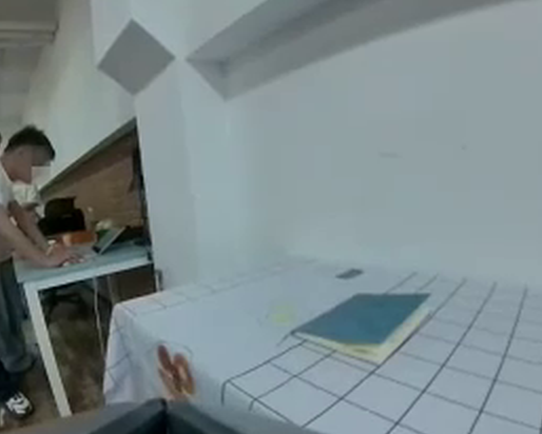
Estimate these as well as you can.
i need the depth for the point at (304, 228)
[A] 1010 millimeters [B] 503 millimeters
=> A
i need the depth for the point at (256, 298)
[A] 130 millimeters [B] 226 millimeters [C] 393 millimeters [D] 684 millimeters
=> D
i need the depth for the point at (452, 312)
[A] 382 millimeters [B] 264 millimeters [C] 553 millimeters [D] 800 millimeters
=> C
i need the depth for the point at (330, 154)
[A] 1330 millimeters [B] 910 millimeters [C] 1945 millimeters
=> B
i need the depth for the point at (79, 371)
[A] 1575 millimeters [B] 738 millimeters [C] 3358 millimeters [D] 346 millimeters
=> A
i need the depth for the point at (304, 203)
[A] 488 millimeters [B] 993 millimeters [C] 240 millimeters [D] 118 millimeters
=> B
